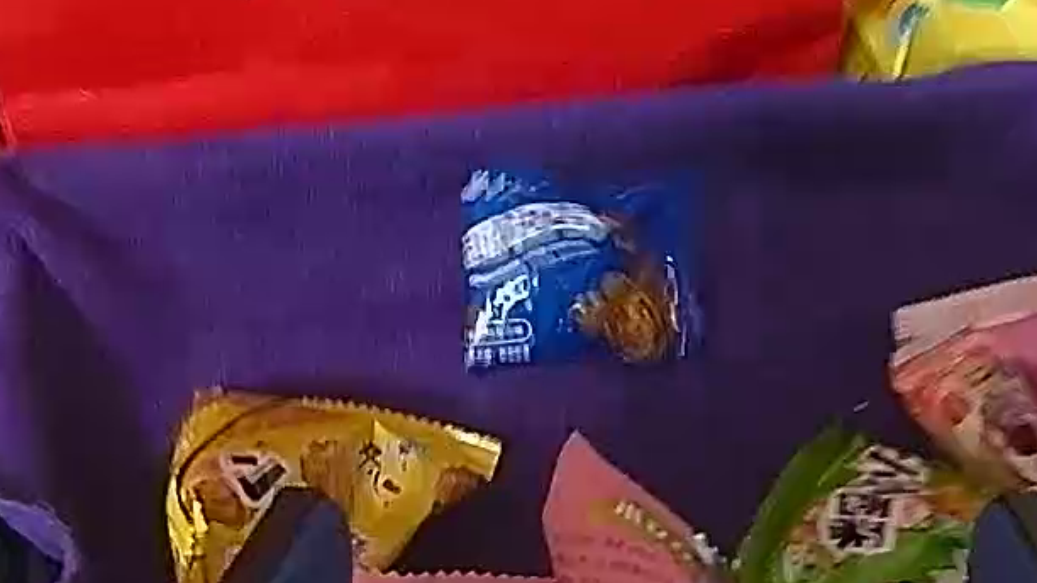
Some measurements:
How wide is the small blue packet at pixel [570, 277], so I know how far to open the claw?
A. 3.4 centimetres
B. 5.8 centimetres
B
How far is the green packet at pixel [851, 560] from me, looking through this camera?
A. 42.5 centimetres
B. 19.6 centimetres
B
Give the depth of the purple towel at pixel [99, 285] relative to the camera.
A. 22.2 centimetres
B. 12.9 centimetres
A
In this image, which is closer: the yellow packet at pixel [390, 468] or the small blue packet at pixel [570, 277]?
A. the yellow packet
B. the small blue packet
A
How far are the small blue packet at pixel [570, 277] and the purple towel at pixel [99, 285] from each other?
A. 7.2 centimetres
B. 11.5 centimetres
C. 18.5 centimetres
B
